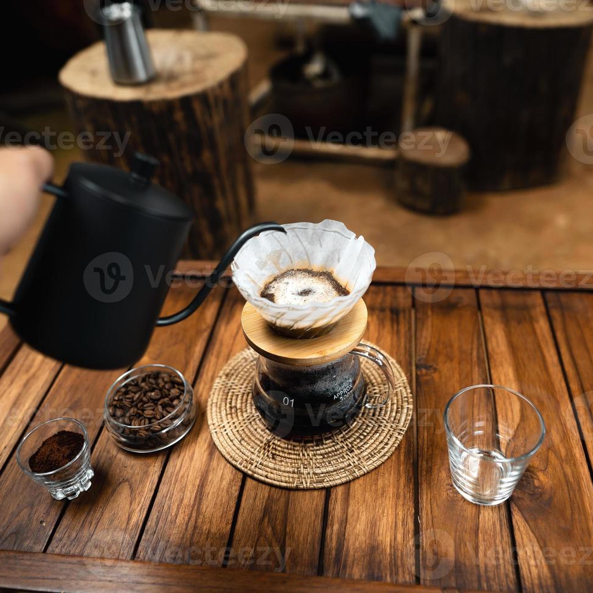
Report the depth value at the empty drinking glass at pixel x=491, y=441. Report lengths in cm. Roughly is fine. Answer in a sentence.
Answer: The empty drinking glass at pixel x=491, y=441 sits about 73 centimetres away.
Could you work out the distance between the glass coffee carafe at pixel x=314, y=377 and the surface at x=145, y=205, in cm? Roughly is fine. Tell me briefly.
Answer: They're about 24 centimetres apart.
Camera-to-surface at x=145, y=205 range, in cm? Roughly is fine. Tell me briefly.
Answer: About 54 centimetres.
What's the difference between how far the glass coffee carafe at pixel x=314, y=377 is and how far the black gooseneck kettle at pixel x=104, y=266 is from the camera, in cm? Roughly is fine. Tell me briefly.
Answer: 16 centimetres behind.
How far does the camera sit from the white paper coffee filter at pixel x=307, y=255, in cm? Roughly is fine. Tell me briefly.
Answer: Somewhere near 74 centimetres.
